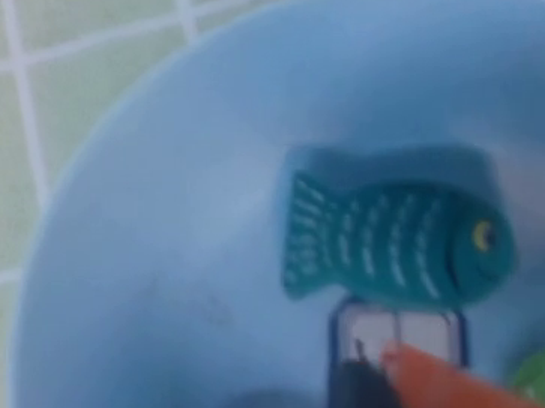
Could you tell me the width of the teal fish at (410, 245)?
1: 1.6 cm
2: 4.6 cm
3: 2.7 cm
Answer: 3: 2.7 cm
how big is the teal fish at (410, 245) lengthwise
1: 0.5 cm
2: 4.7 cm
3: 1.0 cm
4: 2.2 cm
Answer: 2: 4.7 cm
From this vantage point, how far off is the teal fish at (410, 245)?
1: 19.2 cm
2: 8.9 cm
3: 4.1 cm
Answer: 1: 19.2 cm
